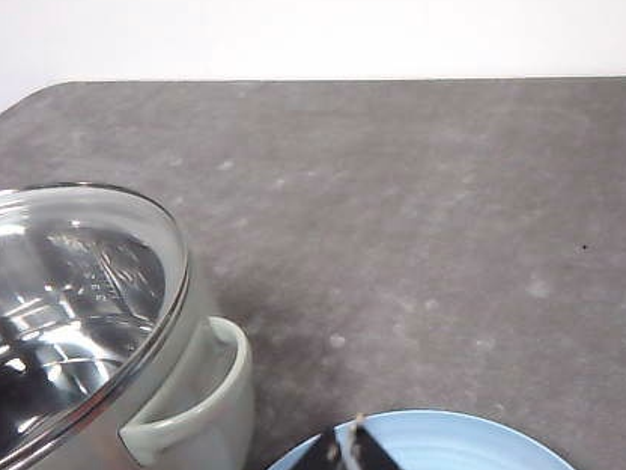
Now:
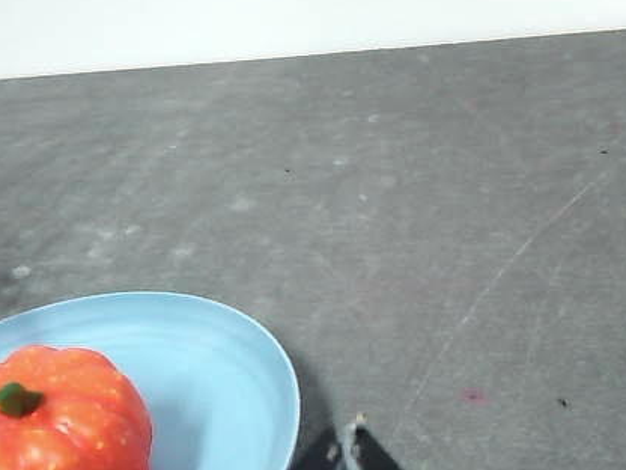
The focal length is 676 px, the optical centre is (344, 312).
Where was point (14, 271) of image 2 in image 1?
[330, 339]
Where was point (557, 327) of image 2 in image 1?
out of view
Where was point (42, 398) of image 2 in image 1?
out of view
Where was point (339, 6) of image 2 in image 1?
out of view
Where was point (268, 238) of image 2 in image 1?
[572, 341]
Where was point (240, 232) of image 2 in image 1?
[541, 327]
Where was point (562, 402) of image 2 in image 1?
out of view
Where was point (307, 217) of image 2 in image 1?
[612, 319]
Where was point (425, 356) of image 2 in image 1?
out of view
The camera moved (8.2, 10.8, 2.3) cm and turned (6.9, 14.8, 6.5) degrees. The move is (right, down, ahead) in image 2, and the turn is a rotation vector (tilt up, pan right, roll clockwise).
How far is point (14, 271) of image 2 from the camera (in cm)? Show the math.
Same point in image 1: (330, 339)
Lens distortion: small
With the camera's turn undone = (330, 339) rotated by (-6.9, -14.8, -6.5) degrees = (157, 436)
Parallax in y = 436 − 271 = 165 px
Pixels from centre = 436 − 312 = 124 px
Depth = (focal length × move down − pixels from centre × move ahead) ÷ parallax = (676 × 10.8 − 124 × 2.3) ÷ 165 = (7300.8 − 285.2) ÷ 165 = 7015.6 ÷ 165 = 42.5 cm
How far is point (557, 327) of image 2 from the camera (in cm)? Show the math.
Same point in image 1: out of view, so can't triangulate
Depth ≈ 32.5 cm
